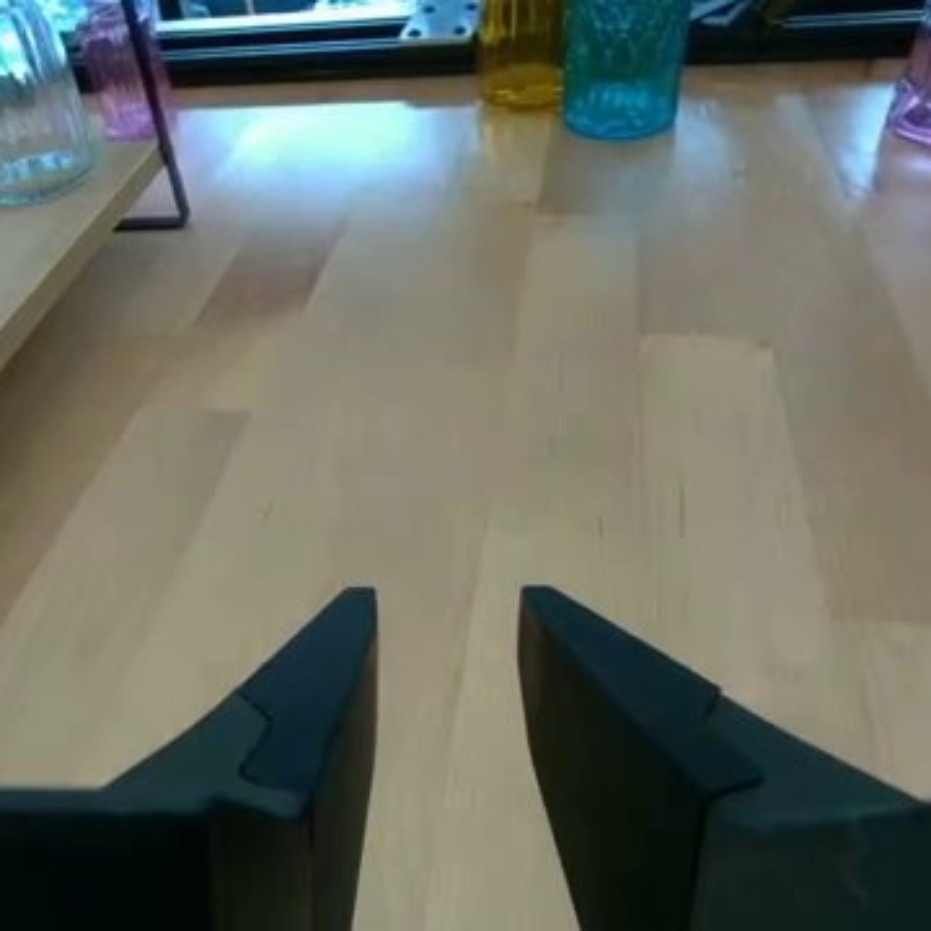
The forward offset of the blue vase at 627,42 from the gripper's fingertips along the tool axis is 383 millimetres.
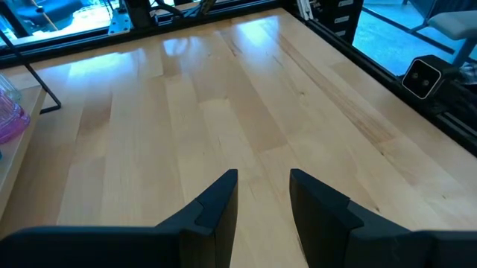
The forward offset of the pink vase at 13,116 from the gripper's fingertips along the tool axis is 190 millimetres.
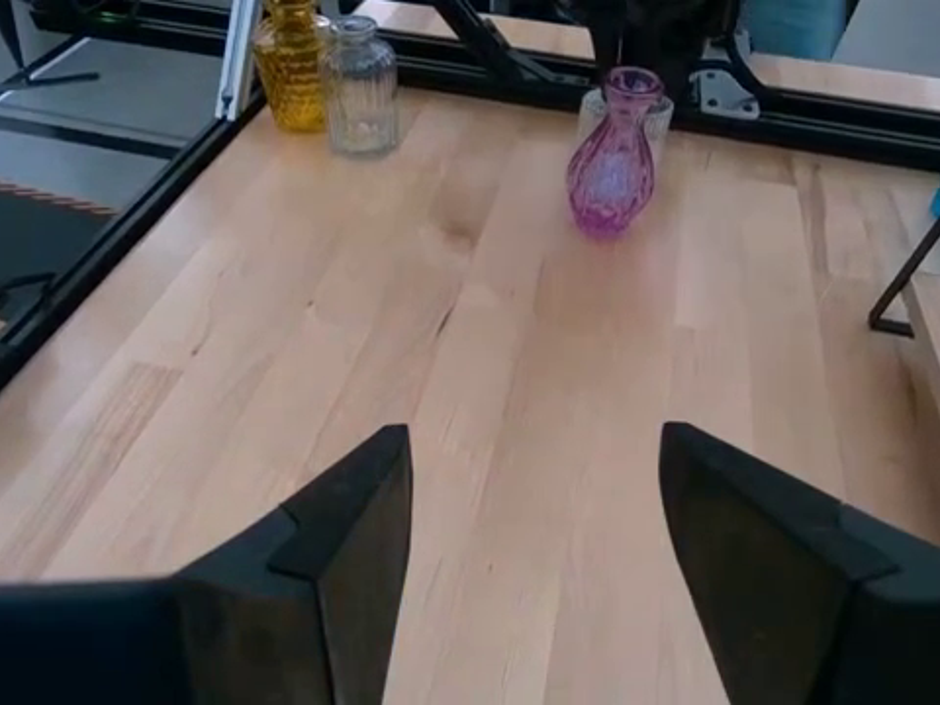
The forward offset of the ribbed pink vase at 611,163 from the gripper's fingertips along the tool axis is 361 millimetres.
